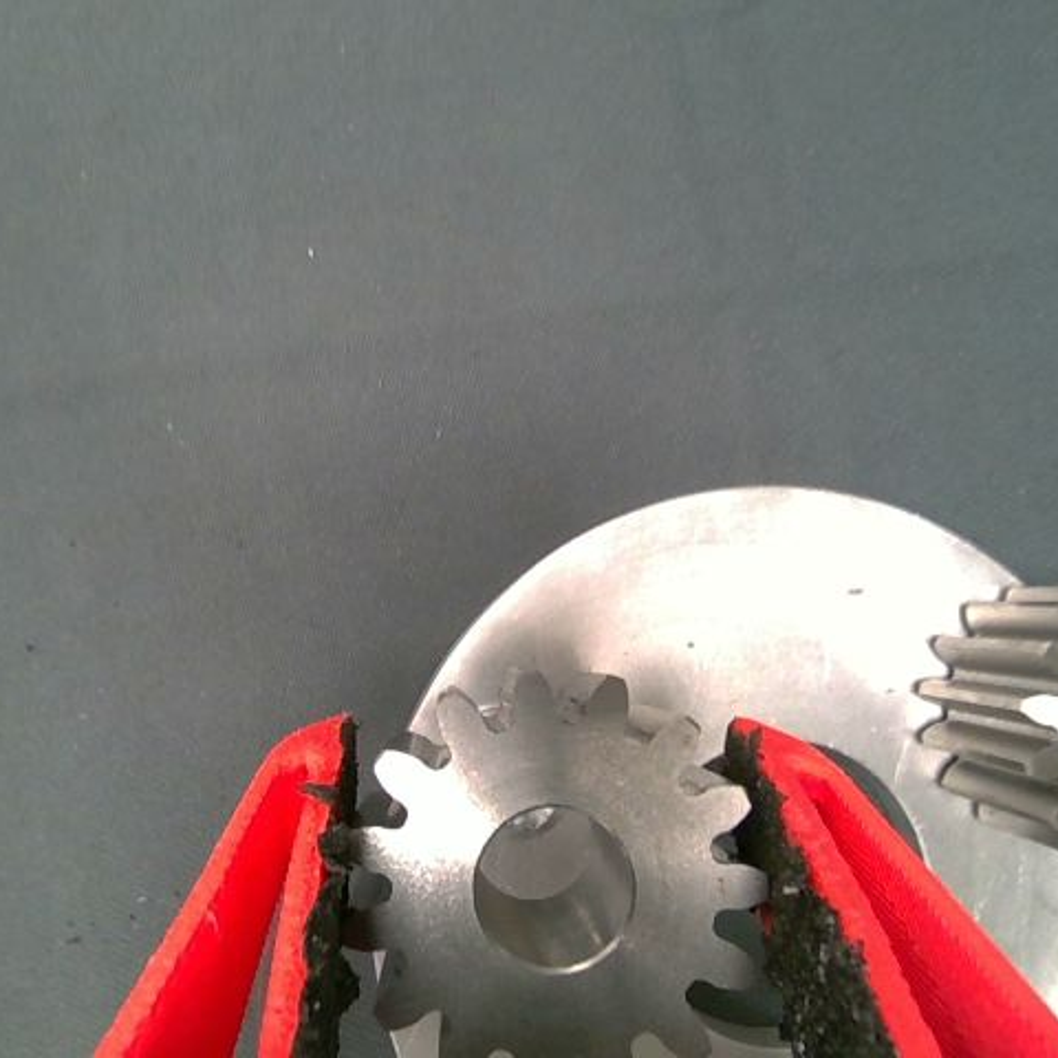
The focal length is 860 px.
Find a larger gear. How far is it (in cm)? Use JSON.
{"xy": [563, 880], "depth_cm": 9.0}
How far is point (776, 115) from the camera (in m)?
0.166
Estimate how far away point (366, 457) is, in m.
0.154
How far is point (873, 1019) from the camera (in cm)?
6.4
